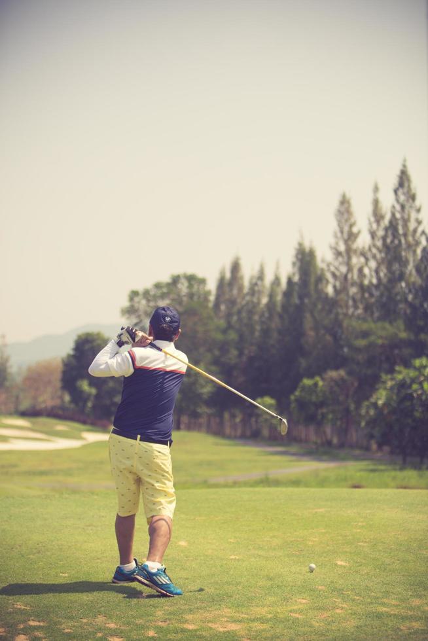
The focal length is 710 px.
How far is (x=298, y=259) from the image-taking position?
79.2 meters

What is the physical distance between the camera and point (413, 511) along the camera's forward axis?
32.2 feet

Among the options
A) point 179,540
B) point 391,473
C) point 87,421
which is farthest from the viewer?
point 87,421

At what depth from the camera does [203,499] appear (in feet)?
39.4

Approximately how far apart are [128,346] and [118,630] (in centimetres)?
258

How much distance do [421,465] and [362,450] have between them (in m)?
26.2

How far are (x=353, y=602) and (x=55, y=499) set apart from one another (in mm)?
7935

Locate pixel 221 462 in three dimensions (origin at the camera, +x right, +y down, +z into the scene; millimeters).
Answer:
(421, 7963, 39875)

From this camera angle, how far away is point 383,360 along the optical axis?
60.2m

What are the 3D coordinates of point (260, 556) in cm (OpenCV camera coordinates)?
(49, 245, 739)

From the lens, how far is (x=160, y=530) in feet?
20.7

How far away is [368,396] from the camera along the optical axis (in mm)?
62562

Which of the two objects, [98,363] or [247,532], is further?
[247,532]

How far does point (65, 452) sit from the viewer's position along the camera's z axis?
145ft

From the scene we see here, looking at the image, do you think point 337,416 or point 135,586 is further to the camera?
point 337,416

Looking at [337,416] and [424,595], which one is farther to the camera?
[337,416]

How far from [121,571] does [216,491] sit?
719 centimetres

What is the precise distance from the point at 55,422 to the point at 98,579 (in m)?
59.3

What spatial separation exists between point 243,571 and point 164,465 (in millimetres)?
1262

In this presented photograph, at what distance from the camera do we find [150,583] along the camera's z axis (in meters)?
6.04

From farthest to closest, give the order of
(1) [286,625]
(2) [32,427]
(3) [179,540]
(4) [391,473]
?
(2) [32,427]
(4) [391,473]
(3) [179,540]
(1) [286,625]

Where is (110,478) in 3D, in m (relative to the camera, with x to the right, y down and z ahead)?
(-4.36, 6.64, 29.97)

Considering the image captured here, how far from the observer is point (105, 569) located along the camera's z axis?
6.96m
